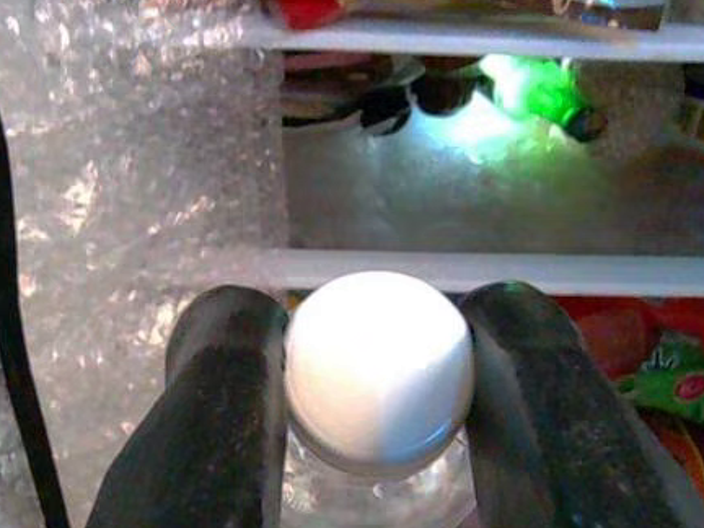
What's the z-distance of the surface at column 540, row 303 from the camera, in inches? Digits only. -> 3.5
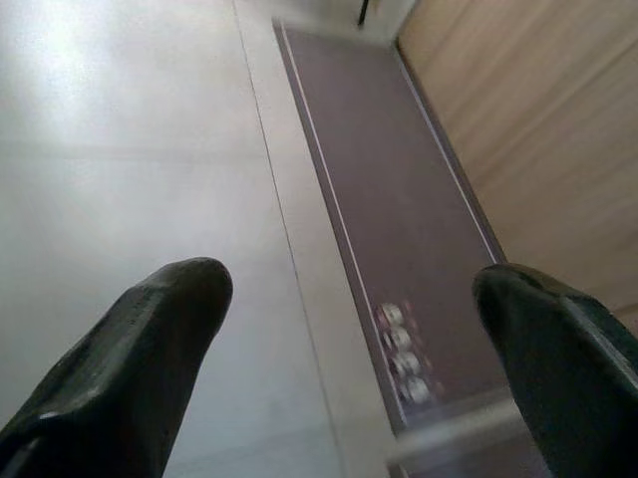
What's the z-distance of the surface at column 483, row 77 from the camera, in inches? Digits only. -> 41.0
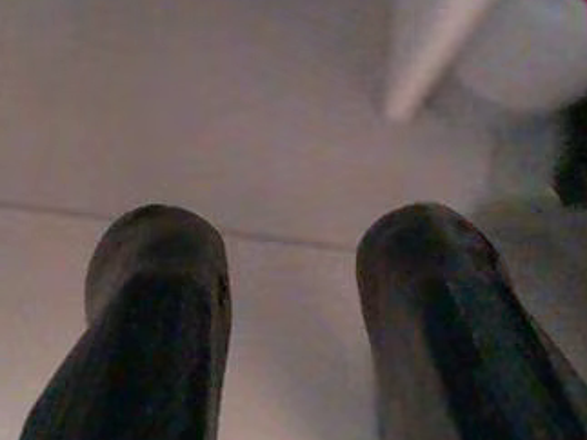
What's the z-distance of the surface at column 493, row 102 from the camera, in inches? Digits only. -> 18.7
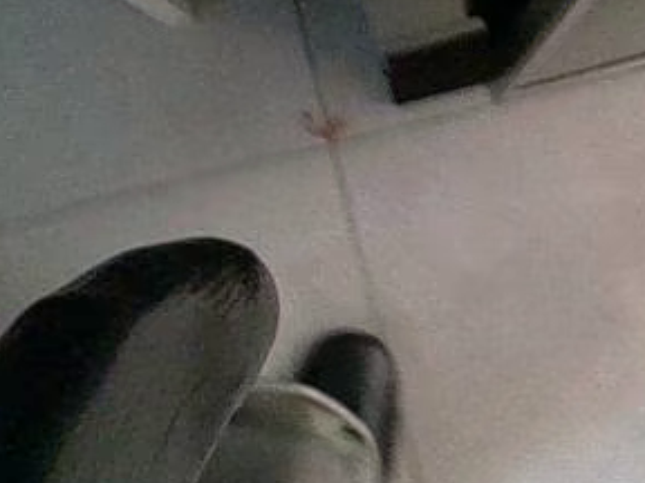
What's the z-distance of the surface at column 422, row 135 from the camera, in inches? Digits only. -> 24.8
